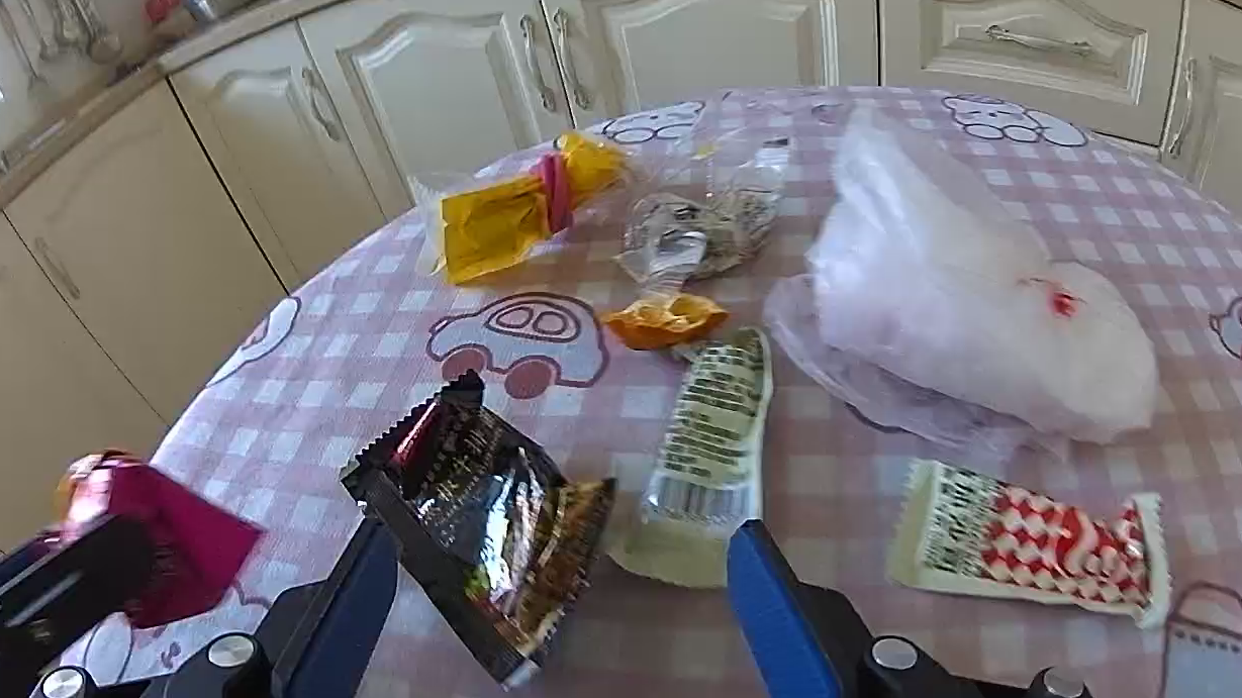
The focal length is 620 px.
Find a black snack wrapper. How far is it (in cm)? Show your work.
Position in the image: (491, 513)
Endpoints: (419, 583), (559, 468)
Apparent size = sqrt((559 - 419)^2 + (583 - 468)^2) = 181 px
Actual size: about 4.3 cm
Depth = focal length * actual size / apparent size = 620 * 4.3 / 181 = 14.7 cm
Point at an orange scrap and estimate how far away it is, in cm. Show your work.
Position in the image: (663, 321)
Endpoints: (612, 333), (721, 306)
Apparent size = sqrt((721 - 612)^2 + (333 - 306)^2) = 112 px
Actual size: about 3.4 cm
Depth = focal length * actual size / apparent size = 620 * 3.4 / 112 = 18.8 cm
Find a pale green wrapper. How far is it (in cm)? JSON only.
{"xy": [708, 437], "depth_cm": 15.4}
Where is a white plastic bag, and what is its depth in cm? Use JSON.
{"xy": [976, 301], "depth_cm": 11.6}
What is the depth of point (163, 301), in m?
1.05
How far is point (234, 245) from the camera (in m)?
1.20
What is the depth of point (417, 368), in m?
0.21
